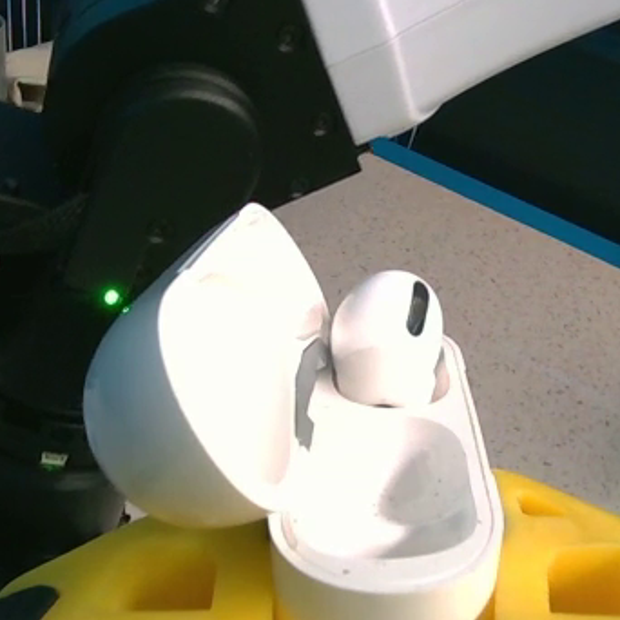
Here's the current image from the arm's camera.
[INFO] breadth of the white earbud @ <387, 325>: 13mm
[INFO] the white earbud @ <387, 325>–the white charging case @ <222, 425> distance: 22mm
